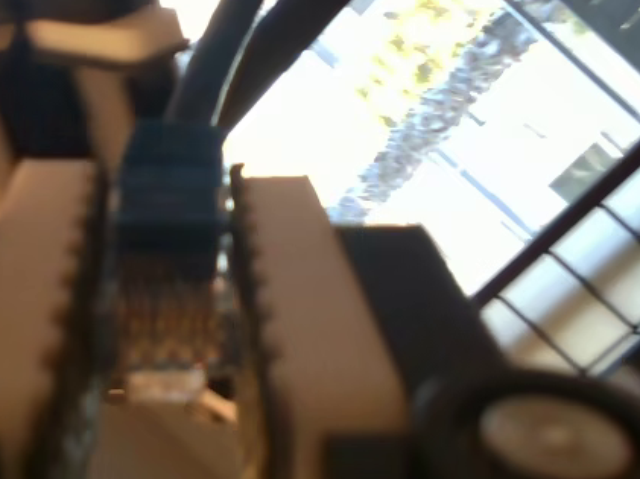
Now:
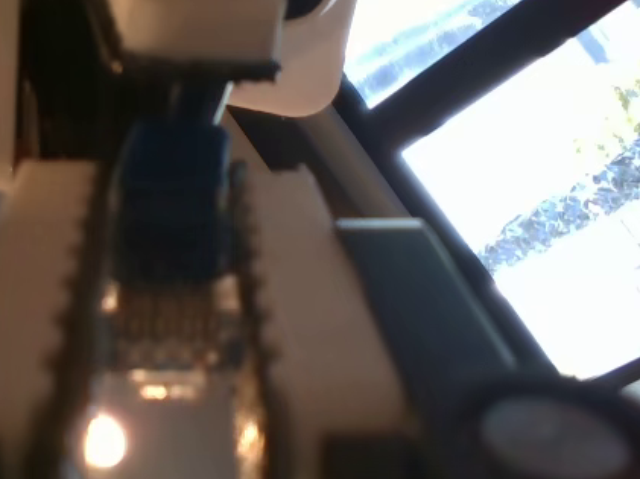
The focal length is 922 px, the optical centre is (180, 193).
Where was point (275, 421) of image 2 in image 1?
on the gripper
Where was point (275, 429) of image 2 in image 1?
on the gripper
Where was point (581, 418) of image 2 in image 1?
on the gripper
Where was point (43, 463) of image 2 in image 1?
on the gripper
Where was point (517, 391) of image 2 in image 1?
on the gripper
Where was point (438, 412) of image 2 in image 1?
on the gripper
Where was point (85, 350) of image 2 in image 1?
on the gripper
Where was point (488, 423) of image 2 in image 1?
on the gripper
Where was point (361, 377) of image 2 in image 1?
on the gripper
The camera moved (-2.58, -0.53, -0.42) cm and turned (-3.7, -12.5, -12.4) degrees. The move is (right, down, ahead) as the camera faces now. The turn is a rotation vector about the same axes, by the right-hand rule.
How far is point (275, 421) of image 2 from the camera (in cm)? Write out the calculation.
Same point in image 1: it moves with the camera, so can't triangulate
Depth: about 7.6 cm
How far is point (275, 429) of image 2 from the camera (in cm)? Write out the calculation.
Same point in image 1: it moves with the camera, so can't triangulate
Depth: about 7.5 cm
